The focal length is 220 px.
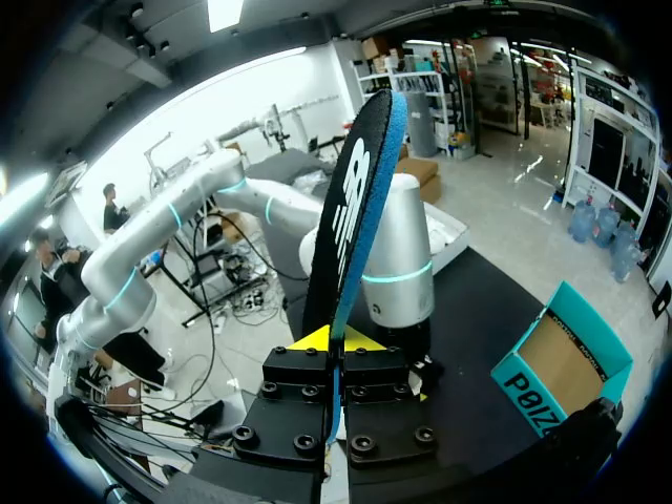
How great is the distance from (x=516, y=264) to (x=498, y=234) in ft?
1.276

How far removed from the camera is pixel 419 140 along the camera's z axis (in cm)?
313.9

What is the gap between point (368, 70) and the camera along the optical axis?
12.720ft

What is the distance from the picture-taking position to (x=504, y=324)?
0.484m

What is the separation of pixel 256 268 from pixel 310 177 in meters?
1.084

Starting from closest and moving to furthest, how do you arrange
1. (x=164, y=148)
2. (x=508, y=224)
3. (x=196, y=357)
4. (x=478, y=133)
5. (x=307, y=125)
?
(x=196, y=357)
(x=508, y=224)
(x=478, y=133)
(x=164, y=148)
(x=307, y=125)

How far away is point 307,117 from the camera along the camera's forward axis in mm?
4253

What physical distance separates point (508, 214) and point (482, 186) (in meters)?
0.633

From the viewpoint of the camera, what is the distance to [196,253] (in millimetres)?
1862

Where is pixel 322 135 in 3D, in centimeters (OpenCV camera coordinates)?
(-34.6, -257.1, 467.4)

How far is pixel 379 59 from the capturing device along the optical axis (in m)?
3.288

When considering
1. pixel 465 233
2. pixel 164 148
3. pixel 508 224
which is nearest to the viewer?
pixel 465 233

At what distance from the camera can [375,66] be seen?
3499 millimetres

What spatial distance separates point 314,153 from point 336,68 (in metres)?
2.932

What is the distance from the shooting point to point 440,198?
234.0 cm

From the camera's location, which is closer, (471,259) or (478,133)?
(471,259)

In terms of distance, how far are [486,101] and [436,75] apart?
2793mm

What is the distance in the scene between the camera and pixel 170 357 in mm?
1574

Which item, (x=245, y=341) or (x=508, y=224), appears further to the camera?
(x=508, y=224)

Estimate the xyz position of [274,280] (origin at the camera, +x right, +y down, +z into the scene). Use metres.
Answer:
(-0.586, 0.309, 1.991)

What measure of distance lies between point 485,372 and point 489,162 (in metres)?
3.499

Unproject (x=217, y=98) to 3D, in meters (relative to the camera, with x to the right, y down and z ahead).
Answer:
(-2.397, -2.986, 3.221)
